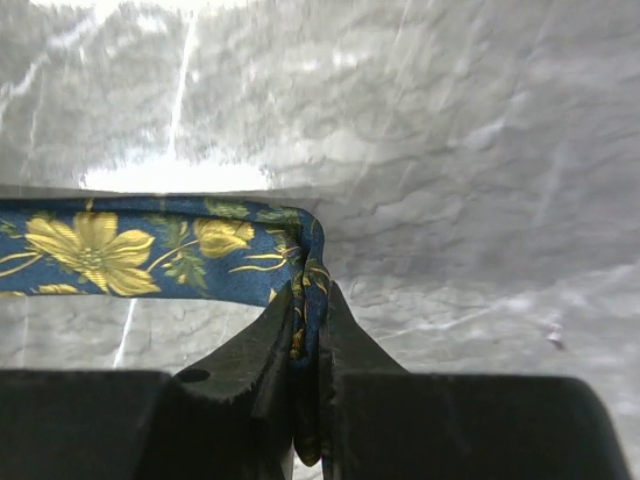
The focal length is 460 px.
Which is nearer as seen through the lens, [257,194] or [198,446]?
[198,446]

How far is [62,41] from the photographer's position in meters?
0.140

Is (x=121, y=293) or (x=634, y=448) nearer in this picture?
(x=121, y=293)

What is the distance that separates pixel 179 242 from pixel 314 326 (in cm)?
7.3

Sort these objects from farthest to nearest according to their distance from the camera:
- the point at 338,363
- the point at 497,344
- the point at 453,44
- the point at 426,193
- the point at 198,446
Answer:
1. the point at 497,344
2. the point at 426,193
3. the point at 453,44
4. the point at 338,363
5. the point at 198,446

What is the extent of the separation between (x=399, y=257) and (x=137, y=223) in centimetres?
9.2

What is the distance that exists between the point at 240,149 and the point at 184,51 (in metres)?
0.034

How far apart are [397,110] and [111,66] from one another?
9.0 cm

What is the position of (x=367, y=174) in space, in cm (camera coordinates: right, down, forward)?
(1.6, -2.1, 15.1)

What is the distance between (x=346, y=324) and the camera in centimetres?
10.5

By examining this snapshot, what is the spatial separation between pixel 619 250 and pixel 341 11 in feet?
0.401

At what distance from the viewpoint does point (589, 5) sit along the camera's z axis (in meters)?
0.123

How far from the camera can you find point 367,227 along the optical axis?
159 millimetres

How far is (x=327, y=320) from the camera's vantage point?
10.9 centimetres

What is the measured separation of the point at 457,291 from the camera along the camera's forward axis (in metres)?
0.168

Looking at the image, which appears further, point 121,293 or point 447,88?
point 121,293

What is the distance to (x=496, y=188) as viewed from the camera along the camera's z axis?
0.149 meters

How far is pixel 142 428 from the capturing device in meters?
0.032

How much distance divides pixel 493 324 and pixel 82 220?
154 mm

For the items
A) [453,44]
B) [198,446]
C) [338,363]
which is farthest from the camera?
[453,44]

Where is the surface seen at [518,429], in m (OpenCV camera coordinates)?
(0.014, 0.013, 0.031)

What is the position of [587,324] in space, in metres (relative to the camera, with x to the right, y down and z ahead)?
(0.101, 0.032, 0.170)

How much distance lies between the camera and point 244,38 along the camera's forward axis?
135 mm
